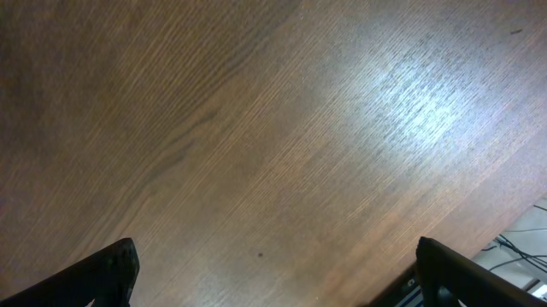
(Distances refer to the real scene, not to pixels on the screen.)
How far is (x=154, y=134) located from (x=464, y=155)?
12.33 inches

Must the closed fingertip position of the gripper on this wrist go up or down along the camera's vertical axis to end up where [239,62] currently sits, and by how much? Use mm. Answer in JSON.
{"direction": "up", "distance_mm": 108}

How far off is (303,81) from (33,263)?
0.311 meters

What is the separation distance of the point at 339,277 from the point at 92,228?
276 mm

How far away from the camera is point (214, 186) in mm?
265

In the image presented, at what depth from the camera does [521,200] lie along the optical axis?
0.333 meters

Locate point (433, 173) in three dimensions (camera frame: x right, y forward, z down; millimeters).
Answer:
(176, 297, 23)

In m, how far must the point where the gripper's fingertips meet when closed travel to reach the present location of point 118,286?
0.049

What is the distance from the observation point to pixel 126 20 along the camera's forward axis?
0.203 meters

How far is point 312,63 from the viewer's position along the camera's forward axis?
23.5 centimetres

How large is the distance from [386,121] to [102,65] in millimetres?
249

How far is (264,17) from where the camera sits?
216 millimetres

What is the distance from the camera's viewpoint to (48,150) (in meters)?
0.230

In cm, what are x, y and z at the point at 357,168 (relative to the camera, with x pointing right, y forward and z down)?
(8.8, 28.1, 1.6)

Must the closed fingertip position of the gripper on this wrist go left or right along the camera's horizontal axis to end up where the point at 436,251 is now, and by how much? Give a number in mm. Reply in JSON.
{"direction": "right", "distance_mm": 49}

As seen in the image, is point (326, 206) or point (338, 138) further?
point (326, 206)

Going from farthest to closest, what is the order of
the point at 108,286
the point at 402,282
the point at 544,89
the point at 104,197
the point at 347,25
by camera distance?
the point at 402,282 → the point at 544,89 → the point at 104,197 → the point at 347,25 → the point at 108,286

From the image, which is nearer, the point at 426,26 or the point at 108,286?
the point at 108,286

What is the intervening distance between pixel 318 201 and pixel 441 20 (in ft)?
0.654

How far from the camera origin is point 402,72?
0.249m

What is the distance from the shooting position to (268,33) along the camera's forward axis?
8.70 inches

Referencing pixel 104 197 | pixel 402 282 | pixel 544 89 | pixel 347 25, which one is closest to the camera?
pixel 347 25

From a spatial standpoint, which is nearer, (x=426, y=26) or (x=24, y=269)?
(x=426, y=26)

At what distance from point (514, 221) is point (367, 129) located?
0.251 meters

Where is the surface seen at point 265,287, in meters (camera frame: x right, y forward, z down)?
(-0.007, 0.324, 0.159)

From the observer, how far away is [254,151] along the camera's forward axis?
0.843 ft

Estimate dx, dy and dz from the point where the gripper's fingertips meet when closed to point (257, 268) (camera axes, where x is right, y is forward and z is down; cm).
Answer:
(-1.5, 21.6, 9.6)
